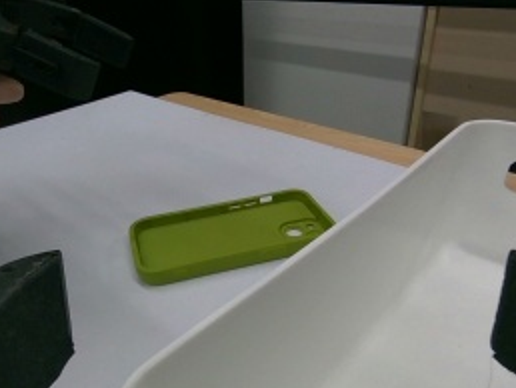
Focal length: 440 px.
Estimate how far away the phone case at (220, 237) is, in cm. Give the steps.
Real span ~ 15.2 cm
Opposite edges: (134, 254), (327, 216)
Span in pixels = sqrt((327 - 134)**2 + (254 - 216)**2) = 197 px
Distance = focal length * real span / span in pixels = 440 * 15.2 / 197 = 33.9 cm
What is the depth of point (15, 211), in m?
0.399
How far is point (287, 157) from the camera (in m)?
0.467
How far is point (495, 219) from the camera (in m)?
0.283
